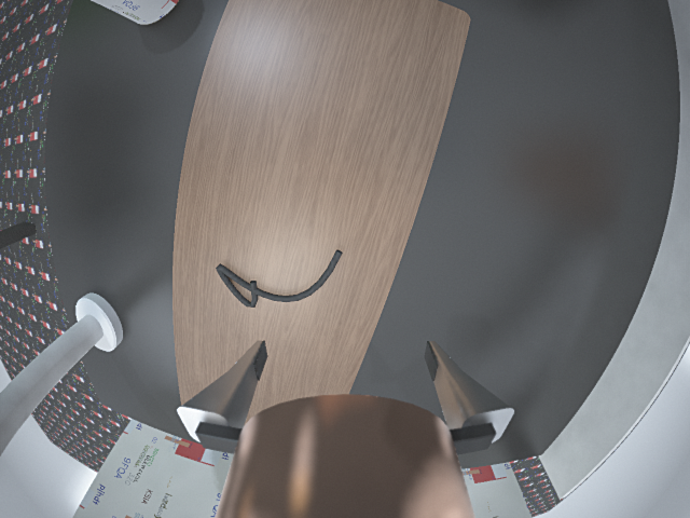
the spot at (x=287, y=169) vs the spot at (x=47, y=255) closest = the spot at (x=287, y=169)
the spot at (x=149, y=11) or the spot at (x=480, y=478) farther away = the spot at (x=480, y=478)
the spot at (x=509, y=514) compared to the spot at (x=621, y=428), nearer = the spot at (x=621, y=428)
the spot at (x=480, y=478) to the spot at (x=47, y=255) straight line = 2516 mm
distance from camera to the spot at (x=463, y=104) = 231 mm
